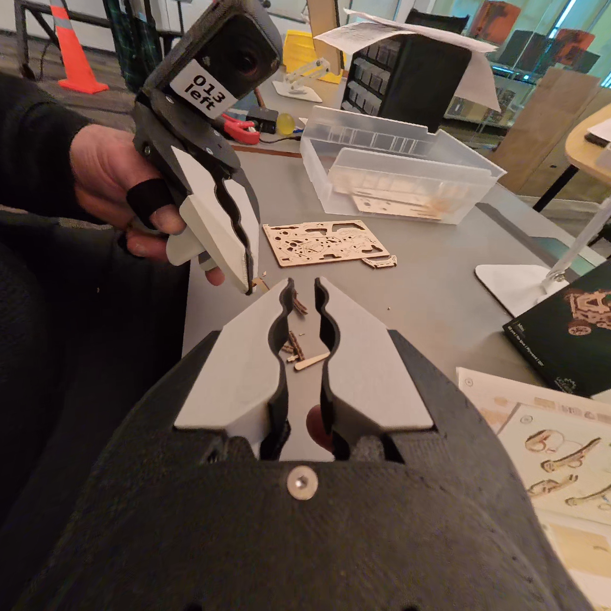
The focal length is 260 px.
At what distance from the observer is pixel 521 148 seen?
103.75 inches

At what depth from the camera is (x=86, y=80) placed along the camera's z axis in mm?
2388

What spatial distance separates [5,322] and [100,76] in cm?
423.0

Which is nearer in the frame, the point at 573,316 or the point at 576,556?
the point at 576,556

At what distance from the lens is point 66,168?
19.0 centimetres

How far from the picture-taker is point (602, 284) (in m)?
0.23

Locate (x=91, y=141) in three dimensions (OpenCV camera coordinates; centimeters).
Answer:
(-14.9, -11.4, 17.9)

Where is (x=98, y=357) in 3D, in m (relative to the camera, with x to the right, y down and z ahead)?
(-0.165, 0.042, 0.205)

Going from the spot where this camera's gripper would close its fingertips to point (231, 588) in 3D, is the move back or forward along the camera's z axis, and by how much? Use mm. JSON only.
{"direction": "back", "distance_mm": 115}

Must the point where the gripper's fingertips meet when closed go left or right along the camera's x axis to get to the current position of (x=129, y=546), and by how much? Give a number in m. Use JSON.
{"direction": "left", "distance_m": 0.029}

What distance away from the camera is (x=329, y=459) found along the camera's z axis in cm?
18.6

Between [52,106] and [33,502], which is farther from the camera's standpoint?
[52,106]

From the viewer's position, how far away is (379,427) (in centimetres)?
6.3

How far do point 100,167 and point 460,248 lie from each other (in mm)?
474

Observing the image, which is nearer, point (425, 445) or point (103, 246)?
point (425, 445)

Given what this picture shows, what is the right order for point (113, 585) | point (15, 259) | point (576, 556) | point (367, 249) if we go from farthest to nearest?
1. point (367, 249)
2. point (15, 259)
3. point (576, 556)
4. point (113, 585)

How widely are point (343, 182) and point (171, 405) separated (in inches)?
15.23

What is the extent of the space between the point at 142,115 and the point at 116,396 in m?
0.19

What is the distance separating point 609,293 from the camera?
0.23 m

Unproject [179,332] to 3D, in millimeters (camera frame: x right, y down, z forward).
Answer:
(-115, 24, 235)

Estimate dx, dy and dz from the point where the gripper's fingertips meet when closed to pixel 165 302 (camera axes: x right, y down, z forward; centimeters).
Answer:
(-13.8, 1.2, 10.1)

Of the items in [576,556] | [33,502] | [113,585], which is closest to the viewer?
[113,585]

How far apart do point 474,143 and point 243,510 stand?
189.98 inches

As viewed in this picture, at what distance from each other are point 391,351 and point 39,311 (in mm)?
256

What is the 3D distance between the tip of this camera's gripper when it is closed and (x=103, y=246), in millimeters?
266

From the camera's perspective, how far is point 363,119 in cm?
49.6

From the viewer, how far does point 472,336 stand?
0.29m
